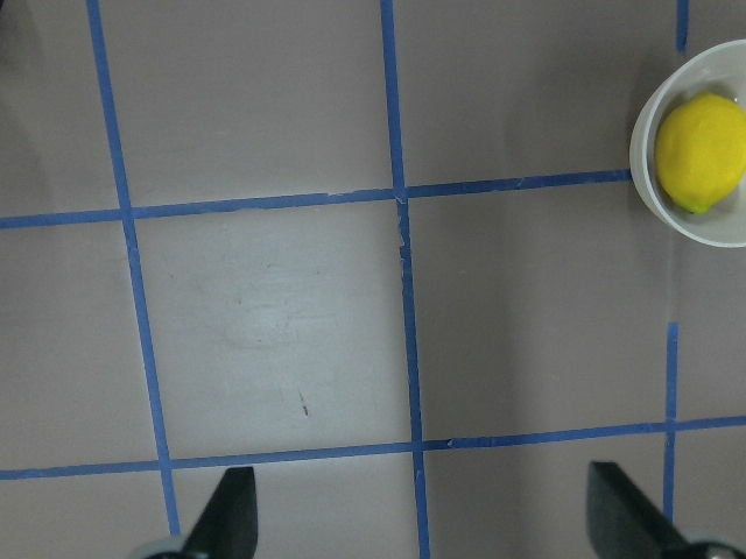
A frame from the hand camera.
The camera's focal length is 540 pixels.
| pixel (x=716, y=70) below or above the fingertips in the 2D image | above |
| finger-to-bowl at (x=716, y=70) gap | 0.420 meters |
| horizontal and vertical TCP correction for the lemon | right 0.230 meters, up 0.133 meters |
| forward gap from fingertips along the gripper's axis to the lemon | 0.263 meters |
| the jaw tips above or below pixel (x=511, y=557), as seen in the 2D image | above |
